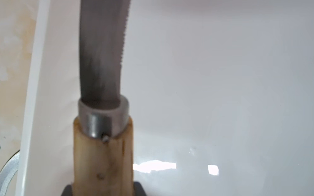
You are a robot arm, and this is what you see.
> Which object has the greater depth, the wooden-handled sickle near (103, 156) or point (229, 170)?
Point (229, 170), it's more distant.
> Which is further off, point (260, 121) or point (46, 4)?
I think point (260, 121).
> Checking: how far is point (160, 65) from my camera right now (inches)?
7.2 inches or so.
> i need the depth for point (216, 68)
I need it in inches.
7.2 inches, roughly.
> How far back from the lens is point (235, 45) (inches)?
7.0 inches or so.
